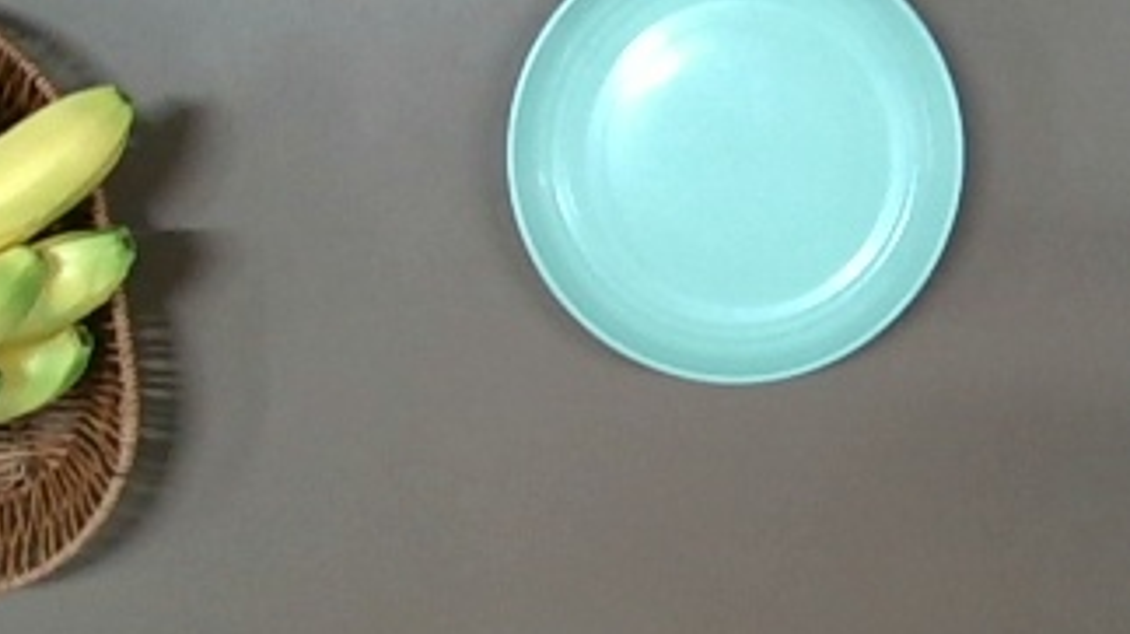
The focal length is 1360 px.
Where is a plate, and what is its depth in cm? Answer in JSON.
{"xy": [739, 110], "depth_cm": 60.7}
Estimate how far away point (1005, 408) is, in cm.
63.0
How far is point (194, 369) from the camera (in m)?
0.64
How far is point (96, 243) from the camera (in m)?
0.57
